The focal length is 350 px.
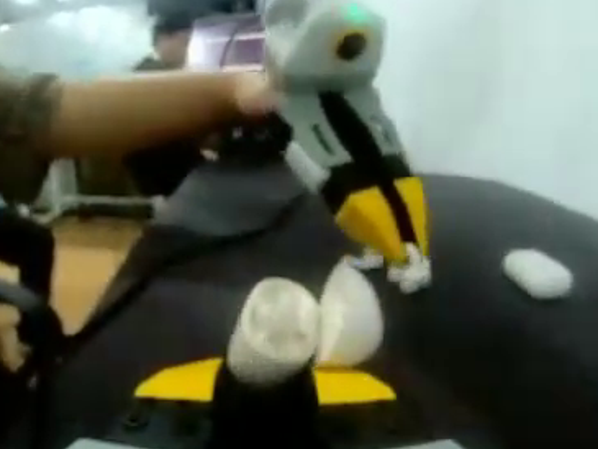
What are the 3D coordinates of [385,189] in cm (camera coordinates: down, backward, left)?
(-2.2, -21.2, -5.4)

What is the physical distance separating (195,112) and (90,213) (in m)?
2.518

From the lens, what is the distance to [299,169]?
20.9cm

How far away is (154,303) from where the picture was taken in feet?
0.579

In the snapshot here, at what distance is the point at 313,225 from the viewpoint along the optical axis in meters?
0.331

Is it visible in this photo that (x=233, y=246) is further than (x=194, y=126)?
No

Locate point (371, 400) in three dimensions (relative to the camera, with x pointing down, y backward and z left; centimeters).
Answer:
(4.9, -8.6, -2.1)

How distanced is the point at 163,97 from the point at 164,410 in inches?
10.97

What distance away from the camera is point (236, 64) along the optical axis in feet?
2.485

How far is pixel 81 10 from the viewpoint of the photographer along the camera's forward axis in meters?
2.096

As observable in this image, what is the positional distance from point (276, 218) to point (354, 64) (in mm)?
179

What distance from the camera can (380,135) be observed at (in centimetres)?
22.5

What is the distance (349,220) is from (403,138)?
1.169 meters

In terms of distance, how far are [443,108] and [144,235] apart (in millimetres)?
985

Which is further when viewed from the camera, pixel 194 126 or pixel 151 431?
pixel 194 126

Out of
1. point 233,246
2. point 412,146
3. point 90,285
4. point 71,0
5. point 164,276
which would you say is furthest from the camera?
point 71,0

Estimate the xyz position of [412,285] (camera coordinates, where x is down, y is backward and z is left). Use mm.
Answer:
(36, -191, -65)

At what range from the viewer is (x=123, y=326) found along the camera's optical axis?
152 millimetres

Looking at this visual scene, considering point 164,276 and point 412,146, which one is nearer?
point 164,276

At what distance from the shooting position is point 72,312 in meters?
1.241

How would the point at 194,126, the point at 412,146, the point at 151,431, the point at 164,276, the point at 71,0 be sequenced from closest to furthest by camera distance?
the point at 151,431 < the point at 164,276 < the point at 194,126 < the point at 412,146 < the point at 71,0

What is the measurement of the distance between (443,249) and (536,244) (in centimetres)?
13.3

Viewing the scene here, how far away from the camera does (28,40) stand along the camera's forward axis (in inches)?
80.74
